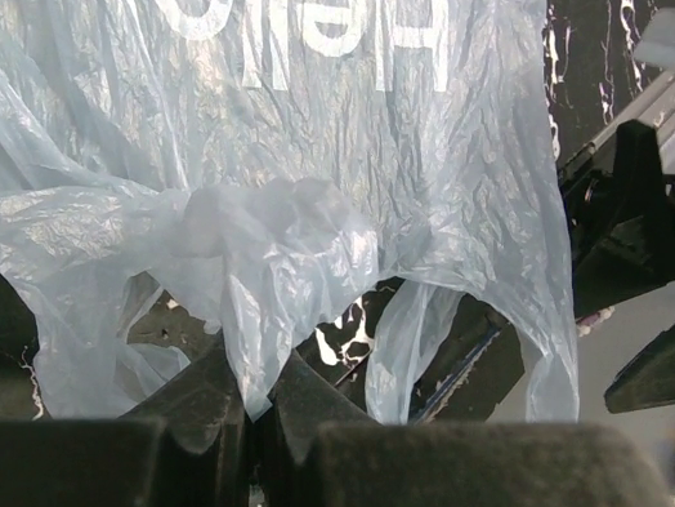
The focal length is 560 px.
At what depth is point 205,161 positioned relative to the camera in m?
0.225

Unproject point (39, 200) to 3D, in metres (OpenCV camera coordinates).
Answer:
(-0.099, -0.018, 0.174)

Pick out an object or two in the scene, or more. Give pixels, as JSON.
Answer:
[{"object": "trash bag", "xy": [268, 234]}]

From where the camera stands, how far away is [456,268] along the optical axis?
29.9 cm

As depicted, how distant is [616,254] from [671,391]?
9.0 centimetres

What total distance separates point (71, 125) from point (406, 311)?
210mm

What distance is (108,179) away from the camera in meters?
0.196

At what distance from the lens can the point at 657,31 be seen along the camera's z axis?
0.878 ft

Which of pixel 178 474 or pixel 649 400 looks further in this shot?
pixel 649 400

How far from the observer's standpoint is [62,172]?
18.7cm

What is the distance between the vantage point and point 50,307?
17.7 cm

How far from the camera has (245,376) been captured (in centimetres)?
9.5

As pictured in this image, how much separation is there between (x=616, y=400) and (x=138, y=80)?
10.26 inches

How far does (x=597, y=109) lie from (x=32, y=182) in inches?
17.72

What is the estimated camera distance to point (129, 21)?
0.660ft

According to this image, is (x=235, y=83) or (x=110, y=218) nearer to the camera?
(x=110, y=218)

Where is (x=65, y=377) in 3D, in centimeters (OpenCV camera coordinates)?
(-10.0, 4.5, 19.2)

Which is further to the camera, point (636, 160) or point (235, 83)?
point (636, 160)
